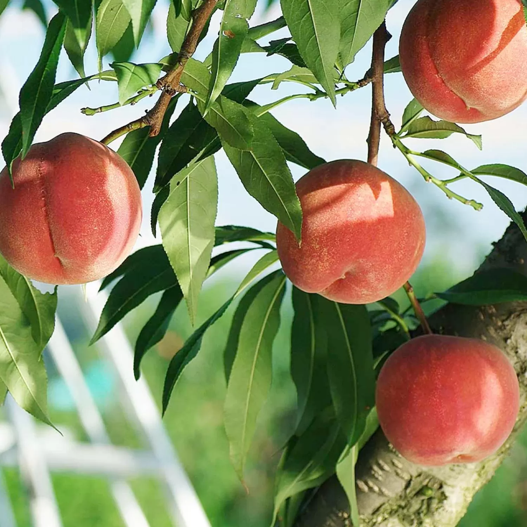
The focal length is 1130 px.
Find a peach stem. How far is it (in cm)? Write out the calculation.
Position in the image: (417, 308)
Edges: (405, 283), (429, 334)
Size in pixels = √((429 − 405)² + (334 − 283)²) = 56 px
True size ≈ 3.4 cm
Distance from the camera = focal length × true size / size in pixels = 1130 × 3.4 / 56 = 68.6 cm
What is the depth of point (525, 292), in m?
0.661
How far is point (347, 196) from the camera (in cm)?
54.7
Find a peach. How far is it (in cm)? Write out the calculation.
Position in the image: (353, 234)
Edges: (319, 293), (385, 174)
Size in pixels = √((385 − 319)² + (293 − 174)²) = 136 px
True size ≈ 6.7 cm
Distance from the camera = focal length × true size / size in pixels = 1130 × 6.7 / 136 = 55.7 cm
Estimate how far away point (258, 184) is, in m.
0.502
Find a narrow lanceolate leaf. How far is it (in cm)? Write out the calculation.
Position in the image: (253, 368)
Edges: (239, 476), (272, 273)
Size in pixels = √((272 − 239)² + (476 − 273)²) = 206 px
True size ≈ 12.9 cm
Distance from the camera = focal length × true size / size in pixels = 1130 × 12.9 / 206 = 70.8 cm
